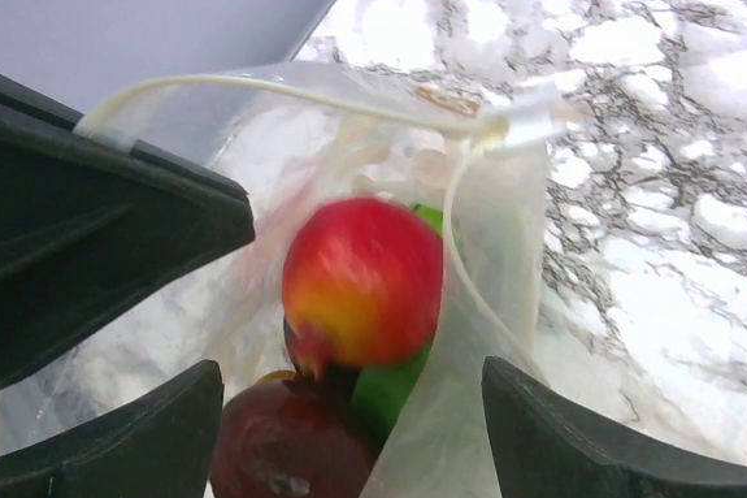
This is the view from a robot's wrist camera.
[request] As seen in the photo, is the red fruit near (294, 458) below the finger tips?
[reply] yes
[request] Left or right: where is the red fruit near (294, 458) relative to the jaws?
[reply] left
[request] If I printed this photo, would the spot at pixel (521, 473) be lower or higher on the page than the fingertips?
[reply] lower
